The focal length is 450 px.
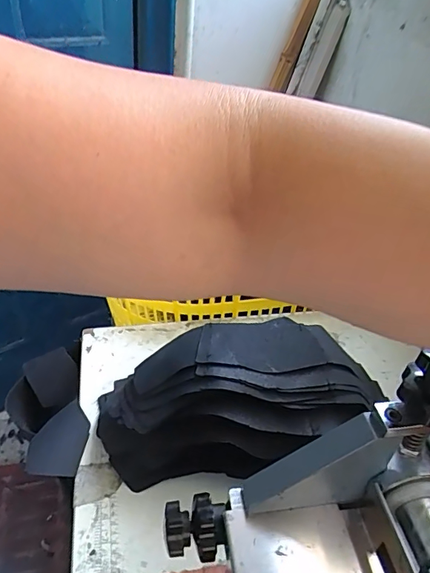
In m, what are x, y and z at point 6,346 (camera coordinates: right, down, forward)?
(-0.614, 0.178, 1.325)

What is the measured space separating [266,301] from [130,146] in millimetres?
623

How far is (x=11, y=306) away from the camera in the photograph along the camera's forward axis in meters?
1.260

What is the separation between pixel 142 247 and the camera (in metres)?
0.161

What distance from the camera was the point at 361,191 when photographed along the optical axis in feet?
0.513

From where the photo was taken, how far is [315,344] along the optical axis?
0.537 m

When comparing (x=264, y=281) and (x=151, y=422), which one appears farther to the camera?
(x=151, y=422)

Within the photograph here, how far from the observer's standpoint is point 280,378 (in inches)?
19.45

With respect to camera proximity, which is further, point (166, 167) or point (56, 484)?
point (56, 484)

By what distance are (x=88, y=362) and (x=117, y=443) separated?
188mm

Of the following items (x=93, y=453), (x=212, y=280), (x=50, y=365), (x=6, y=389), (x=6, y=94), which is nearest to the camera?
(x=6, y=94)

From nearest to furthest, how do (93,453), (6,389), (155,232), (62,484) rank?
(155,232) < (93,453) < (62,484) < (6,389)

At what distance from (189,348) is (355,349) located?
0.345 meters

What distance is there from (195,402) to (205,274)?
321 millimetres

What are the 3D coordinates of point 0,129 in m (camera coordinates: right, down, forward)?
(-0.061, -0.045, 0.128)

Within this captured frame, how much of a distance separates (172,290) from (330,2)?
1083 mm

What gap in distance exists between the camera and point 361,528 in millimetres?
323

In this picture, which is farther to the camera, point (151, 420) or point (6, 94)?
point (151, 420)

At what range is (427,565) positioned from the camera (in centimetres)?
27.9

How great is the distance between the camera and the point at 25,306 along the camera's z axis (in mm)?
1295

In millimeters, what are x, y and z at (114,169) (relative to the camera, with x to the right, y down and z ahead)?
(-32, -37, 142)

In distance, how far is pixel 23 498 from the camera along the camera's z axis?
1219 millimetres

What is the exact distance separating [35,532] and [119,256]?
49.37 inches
